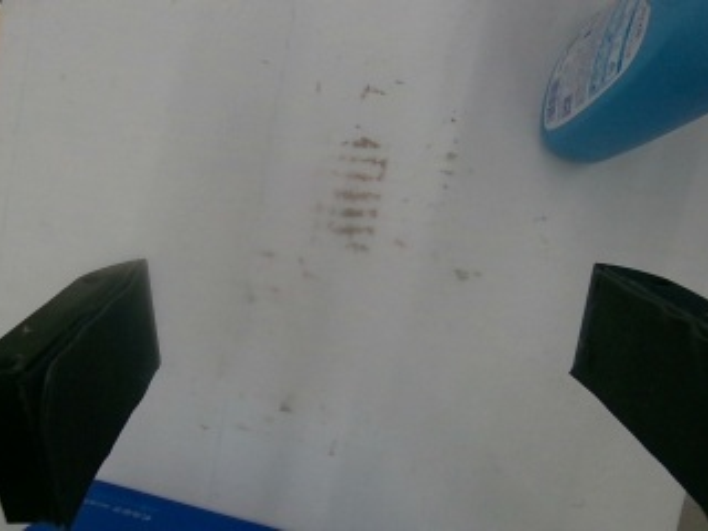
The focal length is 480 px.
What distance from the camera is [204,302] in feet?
1.041

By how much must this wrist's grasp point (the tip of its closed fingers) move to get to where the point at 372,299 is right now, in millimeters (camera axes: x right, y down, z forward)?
(10, 15, 200)

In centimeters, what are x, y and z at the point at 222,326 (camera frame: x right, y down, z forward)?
(-8.9, 4.1, 31.7)

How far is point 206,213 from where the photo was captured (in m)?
0.315

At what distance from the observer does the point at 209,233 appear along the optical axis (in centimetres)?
31.6

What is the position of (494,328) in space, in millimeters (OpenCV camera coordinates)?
(88, 40, 312)

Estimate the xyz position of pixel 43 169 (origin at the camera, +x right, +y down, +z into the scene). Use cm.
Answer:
(-21.7, -6.7, 31.8)

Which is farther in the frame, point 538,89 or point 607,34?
point 538,89

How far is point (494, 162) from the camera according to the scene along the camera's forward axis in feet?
1.013

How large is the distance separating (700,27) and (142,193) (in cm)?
29.9

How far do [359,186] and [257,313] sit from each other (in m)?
0.106

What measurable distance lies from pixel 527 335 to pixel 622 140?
5.01 inches

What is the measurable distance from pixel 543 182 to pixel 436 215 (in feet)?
0.224

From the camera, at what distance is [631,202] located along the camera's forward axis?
1.010ft

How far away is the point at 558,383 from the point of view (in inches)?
12.29

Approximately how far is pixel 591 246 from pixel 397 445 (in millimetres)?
176

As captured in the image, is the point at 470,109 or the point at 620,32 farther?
the point at 470,109

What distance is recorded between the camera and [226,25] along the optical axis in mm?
311

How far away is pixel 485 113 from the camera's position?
308mm

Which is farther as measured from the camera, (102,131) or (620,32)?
(102,131)

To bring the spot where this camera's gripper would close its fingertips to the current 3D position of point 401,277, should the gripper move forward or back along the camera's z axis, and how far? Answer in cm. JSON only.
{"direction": "forward", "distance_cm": 19.9}

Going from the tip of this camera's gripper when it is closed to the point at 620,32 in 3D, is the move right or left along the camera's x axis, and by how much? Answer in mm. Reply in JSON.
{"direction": "right", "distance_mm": 108}

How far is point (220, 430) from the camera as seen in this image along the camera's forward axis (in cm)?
32.0

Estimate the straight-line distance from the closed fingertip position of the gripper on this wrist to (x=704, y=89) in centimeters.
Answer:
15.5

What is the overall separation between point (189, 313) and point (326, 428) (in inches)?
4.71
